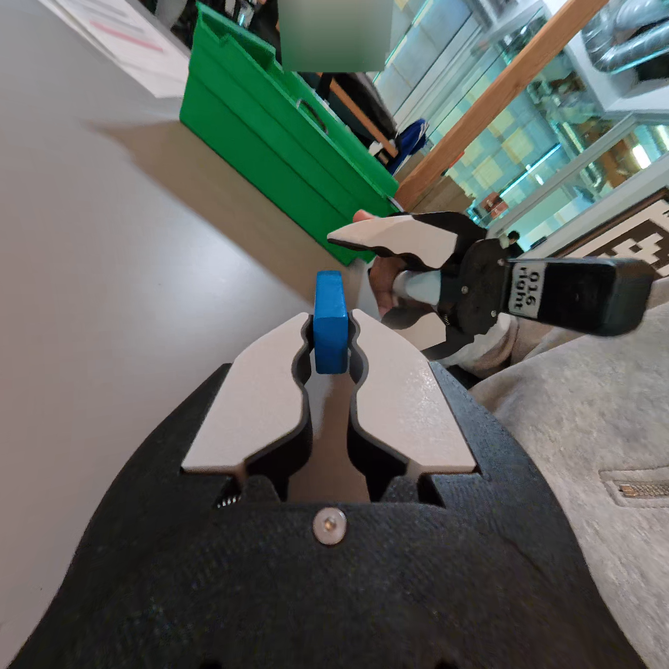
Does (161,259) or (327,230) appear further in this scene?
(327,230)

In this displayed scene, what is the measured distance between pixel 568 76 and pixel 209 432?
604.7 cm

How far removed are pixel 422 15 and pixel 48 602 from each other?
745.0 cm

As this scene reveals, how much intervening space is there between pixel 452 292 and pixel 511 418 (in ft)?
0.474

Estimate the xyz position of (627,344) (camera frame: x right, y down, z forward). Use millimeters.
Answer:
(254, 9, 243)

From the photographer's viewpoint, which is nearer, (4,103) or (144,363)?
(144,363)

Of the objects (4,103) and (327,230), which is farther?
(327,230)

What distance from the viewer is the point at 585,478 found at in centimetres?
19.9

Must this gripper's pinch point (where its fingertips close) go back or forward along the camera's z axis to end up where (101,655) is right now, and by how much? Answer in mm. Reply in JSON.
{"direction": "back", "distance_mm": 107}

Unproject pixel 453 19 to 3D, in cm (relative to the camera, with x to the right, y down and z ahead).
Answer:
(201.5, -534.7, 476.7)

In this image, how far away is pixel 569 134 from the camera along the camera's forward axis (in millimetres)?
4330

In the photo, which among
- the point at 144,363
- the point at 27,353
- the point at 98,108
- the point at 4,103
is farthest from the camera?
the point at 98,108

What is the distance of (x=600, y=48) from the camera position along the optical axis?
261.5 centimetres

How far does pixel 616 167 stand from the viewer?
3.551 metres

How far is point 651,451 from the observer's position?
0.620 ft

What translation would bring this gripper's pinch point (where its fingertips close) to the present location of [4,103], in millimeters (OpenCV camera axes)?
(-220, -146, 44)

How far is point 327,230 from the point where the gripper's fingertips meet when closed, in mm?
264

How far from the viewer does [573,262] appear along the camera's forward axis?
170mm

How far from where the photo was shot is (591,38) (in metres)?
2.601

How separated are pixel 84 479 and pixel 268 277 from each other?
198 mm

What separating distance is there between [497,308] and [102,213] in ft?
0.979

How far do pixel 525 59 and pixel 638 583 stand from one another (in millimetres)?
3008

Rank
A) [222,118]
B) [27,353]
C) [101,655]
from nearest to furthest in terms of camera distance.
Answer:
[101,655] → [27,353] → [222,118]

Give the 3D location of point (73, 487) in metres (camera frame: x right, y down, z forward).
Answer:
(-0.103, 0.060, 0.110)

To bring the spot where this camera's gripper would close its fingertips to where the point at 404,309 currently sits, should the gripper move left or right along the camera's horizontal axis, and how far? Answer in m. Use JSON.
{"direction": "right", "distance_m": 0.057}

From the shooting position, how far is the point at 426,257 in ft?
0.623

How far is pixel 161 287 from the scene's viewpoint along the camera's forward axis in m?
0.188
